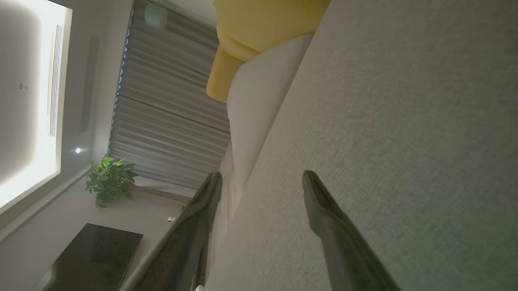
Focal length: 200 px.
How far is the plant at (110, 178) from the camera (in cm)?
311.4
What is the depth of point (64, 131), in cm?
276.2
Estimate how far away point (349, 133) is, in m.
0.187
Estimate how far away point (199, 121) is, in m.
3.692
